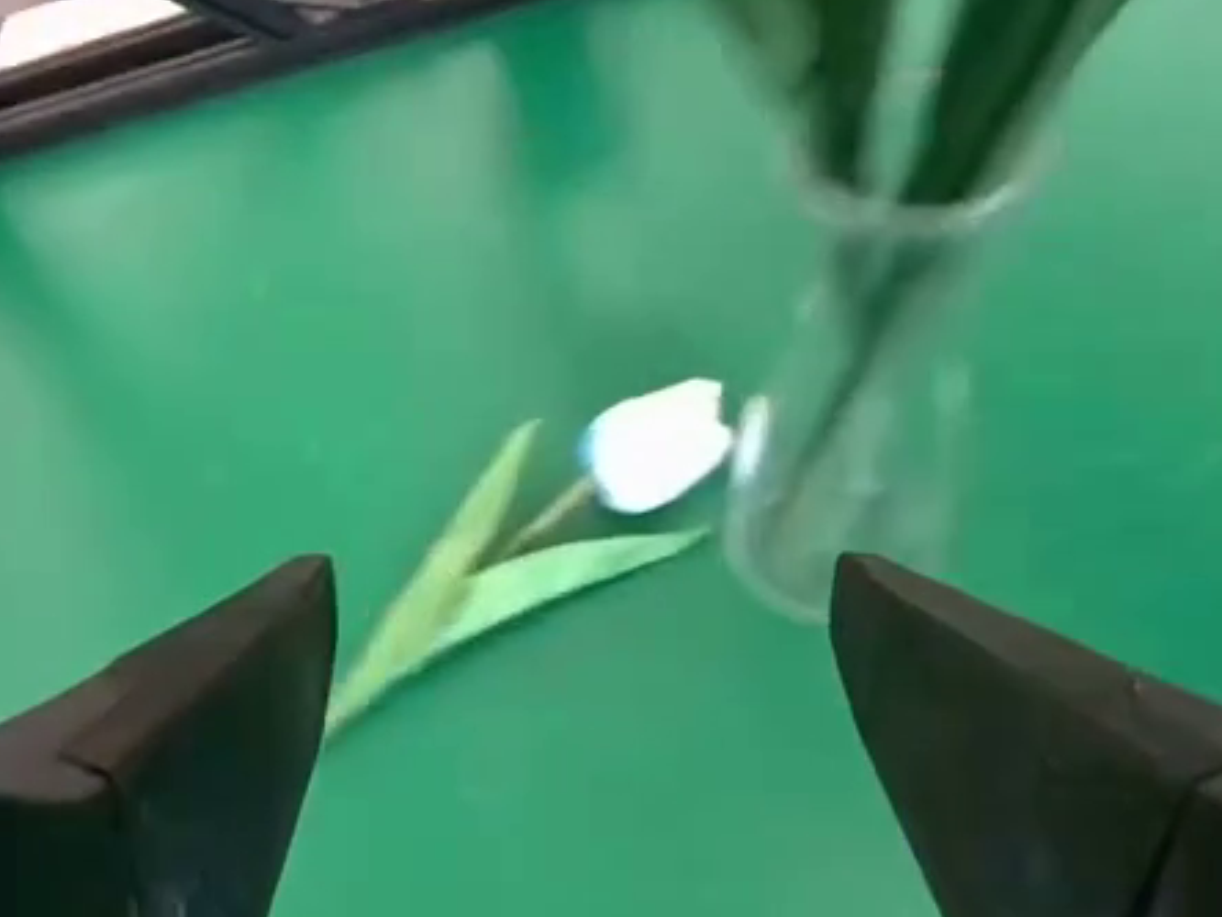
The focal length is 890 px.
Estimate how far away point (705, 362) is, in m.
0.32
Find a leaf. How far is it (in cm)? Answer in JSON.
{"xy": [419, 615], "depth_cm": 25.9}
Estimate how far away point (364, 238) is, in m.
0.40
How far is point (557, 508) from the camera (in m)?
0.28
